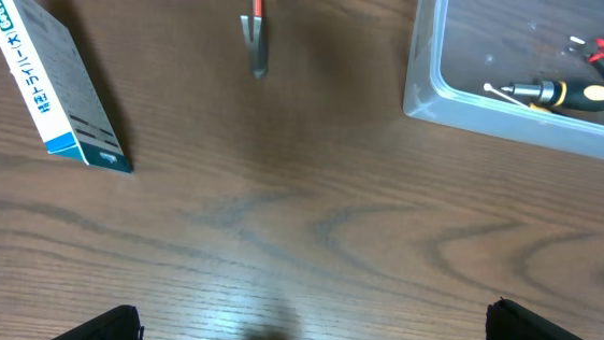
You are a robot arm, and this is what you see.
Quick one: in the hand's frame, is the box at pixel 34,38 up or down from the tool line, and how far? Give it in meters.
Up 0.063 m
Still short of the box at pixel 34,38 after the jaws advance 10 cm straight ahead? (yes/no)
Yes
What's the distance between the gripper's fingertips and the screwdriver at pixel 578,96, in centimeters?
39.0 cm
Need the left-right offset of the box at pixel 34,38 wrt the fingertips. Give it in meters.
Left 0.205 m
